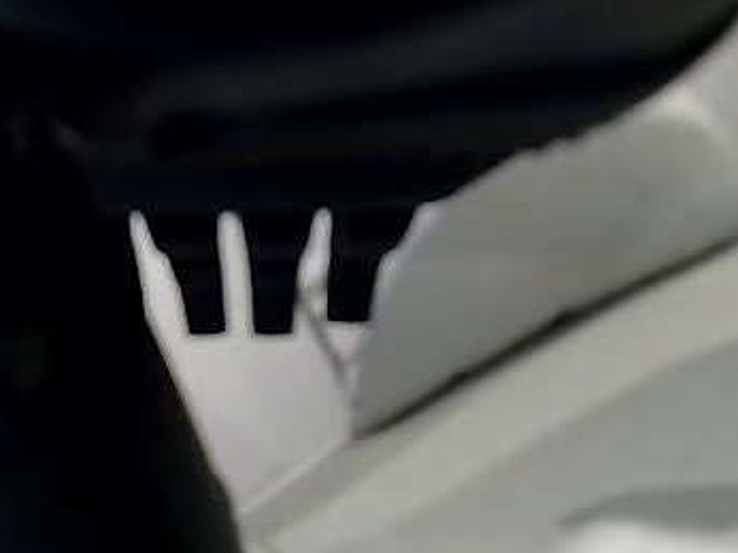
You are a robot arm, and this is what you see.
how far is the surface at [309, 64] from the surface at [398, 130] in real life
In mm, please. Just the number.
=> 13
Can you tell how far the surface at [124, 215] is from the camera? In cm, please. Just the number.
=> 6.3
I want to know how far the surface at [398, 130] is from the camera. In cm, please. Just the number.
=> 6.1
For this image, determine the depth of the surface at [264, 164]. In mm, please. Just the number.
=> 64
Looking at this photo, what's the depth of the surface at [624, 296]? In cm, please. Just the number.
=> 55.0
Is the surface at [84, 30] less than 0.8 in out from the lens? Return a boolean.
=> False
